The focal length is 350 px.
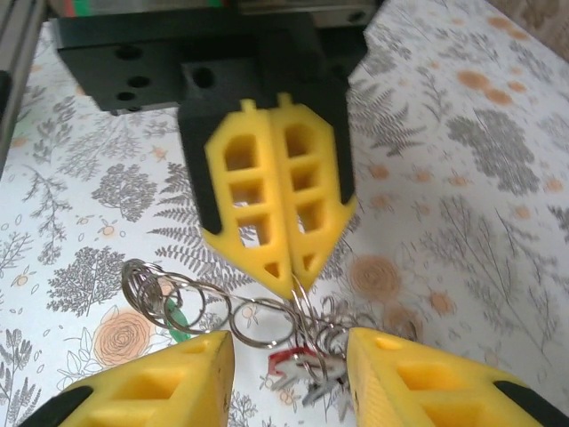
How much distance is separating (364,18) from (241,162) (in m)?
0.07

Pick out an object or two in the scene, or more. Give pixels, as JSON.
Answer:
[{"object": "thin grey wire-loop keyring", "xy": [241, 311]}]

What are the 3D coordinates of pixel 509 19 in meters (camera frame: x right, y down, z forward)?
(0.361, -0.315, 0.557)

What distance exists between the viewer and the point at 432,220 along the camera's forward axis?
1.036ft

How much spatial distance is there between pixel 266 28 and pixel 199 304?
8.40 inches

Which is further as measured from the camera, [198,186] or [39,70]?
[39,70]

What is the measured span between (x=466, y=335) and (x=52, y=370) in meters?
0.29

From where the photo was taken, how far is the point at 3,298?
26.3cm

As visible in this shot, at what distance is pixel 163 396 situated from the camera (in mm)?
73

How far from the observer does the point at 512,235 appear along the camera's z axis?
30.8 centimetres

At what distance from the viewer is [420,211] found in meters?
0.32

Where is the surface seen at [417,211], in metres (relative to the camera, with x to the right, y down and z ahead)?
(0.121, -0.002, 0.321)

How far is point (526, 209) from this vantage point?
325 millimetres

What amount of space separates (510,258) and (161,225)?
30.4cm

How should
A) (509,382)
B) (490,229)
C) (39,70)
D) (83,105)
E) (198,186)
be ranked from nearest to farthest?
(509,382)
(198,186)
(490,229)
(83,105)
(39,70)

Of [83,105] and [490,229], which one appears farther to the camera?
[83,105]

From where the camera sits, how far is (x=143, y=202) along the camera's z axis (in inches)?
12.57

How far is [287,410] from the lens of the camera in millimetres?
224
